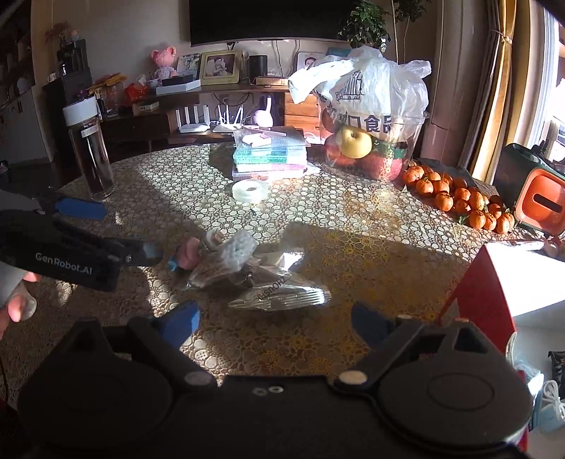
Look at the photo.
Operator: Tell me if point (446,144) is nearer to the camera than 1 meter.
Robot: No.
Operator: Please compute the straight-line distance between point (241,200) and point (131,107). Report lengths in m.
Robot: 2.006 meters.
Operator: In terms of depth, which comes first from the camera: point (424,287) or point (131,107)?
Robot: Point (424,287).
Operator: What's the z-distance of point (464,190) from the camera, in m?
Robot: 0.411 meters.
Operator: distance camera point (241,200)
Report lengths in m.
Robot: 0.420 meters.
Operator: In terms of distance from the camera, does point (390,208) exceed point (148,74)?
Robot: No.
